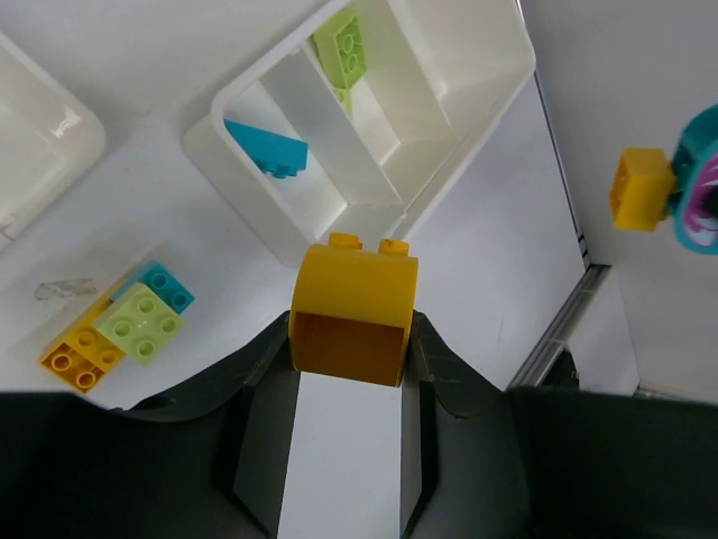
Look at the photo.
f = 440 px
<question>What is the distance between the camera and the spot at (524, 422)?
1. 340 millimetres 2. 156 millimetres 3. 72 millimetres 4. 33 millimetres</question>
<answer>4. 33 millimetres</answer>
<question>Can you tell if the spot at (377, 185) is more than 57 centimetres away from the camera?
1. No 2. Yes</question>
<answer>1. No</answer>
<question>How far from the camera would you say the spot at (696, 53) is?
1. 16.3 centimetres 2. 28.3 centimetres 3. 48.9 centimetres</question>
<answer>3. 48.9 centimetres</answer>
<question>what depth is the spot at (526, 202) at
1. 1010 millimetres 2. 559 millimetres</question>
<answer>2. 559 millimetres</answer>
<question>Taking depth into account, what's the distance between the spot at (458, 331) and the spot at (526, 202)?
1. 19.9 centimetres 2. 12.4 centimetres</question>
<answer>1. 19.9 centimetres</answer>
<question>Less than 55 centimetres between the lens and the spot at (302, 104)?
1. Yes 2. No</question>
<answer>1. Yes</answer>
